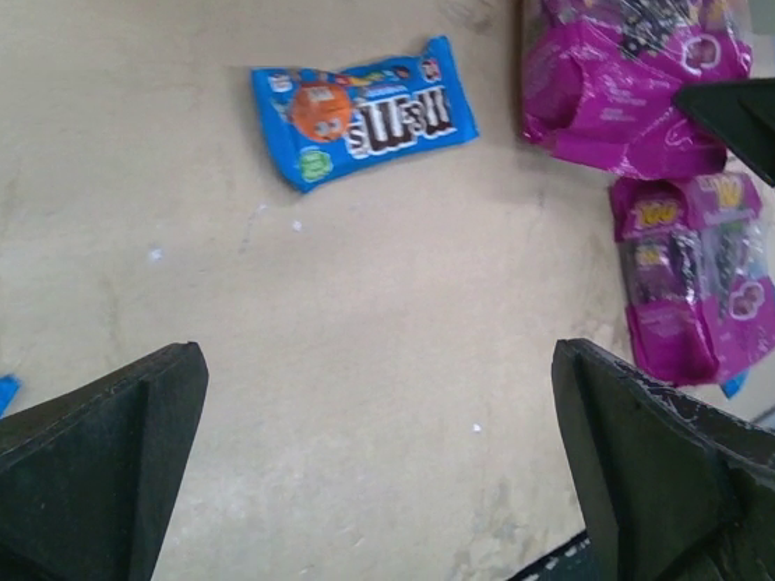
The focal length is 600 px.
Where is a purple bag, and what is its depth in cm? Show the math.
Position in the image: (634, 7)
Endpoints: (522, 32), (749, 70)
Span in pixels = √((749 − 522)² + (70 − 32)²) = 230 px
Physical span ≈ 13.6 cm
Depth = focal length × physical span / span in pixels = 600 × 13.6 / 230 = 35.5 cm
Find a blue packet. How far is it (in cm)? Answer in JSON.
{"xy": [359, 116], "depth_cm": 31.1}
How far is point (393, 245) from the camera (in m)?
0.339
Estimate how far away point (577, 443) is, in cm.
13.3
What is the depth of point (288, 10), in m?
0.314
